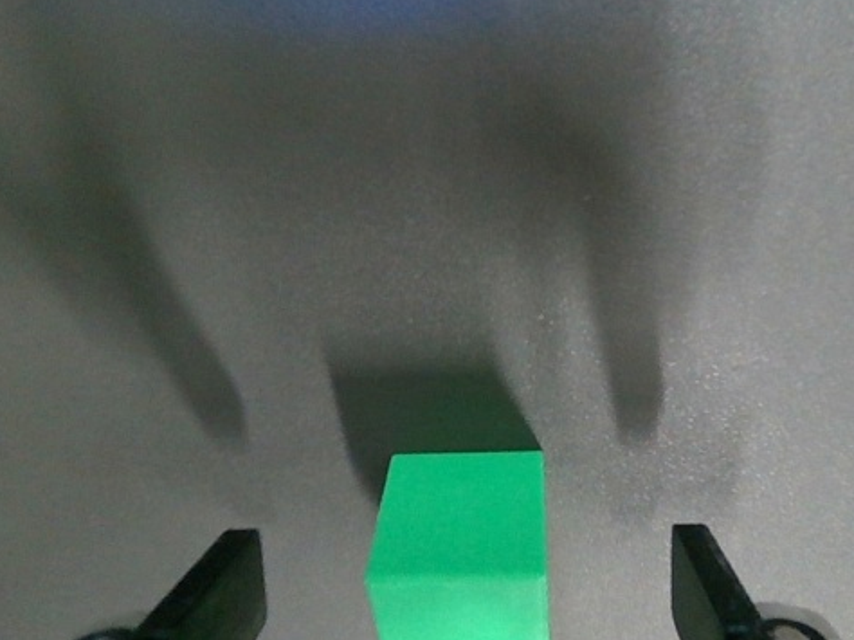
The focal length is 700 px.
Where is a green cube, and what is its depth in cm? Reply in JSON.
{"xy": [458, 570], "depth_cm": 13.3}
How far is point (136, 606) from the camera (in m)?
0.18
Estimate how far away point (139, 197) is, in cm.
12.8
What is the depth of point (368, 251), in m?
0.13
